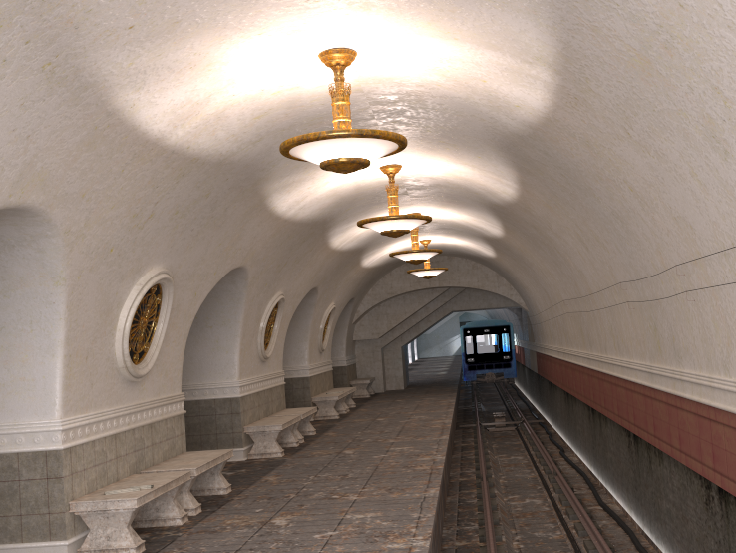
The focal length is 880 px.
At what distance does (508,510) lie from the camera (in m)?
13.9

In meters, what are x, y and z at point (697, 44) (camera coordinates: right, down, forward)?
(1.66, -1.17, 4.38)

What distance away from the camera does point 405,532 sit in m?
7.82

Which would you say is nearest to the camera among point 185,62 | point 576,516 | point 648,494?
point 185,62

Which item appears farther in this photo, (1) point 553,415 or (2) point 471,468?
(1) point 553,415

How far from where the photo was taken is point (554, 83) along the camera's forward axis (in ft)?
21.3

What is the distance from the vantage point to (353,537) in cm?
779

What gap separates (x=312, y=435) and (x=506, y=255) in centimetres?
623

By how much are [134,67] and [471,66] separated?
8.45 feet

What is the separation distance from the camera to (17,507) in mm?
7831

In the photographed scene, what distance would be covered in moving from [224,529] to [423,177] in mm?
6083

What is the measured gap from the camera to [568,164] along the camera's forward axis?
844cm

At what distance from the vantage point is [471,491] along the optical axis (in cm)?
1511

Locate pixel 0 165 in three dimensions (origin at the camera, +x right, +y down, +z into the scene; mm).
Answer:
(-2362, -715, 5865)

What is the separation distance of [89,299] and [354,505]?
3.43 metres

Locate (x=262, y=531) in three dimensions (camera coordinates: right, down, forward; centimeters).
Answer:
(-99, 240, 836)

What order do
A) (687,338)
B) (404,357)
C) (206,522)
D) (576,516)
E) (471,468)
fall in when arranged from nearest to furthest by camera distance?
1. (687,338)
2. (206,522)
3. (576,516)
4. (471,468)
5. (404,357)

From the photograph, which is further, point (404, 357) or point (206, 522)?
point (404, 357)

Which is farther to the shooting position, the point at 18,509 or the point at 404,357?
the point at 404,357

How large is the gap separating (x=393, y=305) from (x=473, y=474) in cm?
1068

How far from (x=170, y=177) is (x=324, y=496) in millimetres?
4026

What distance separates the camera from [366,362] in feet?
91.2

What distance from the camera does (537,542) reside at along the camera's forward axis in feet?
38.3
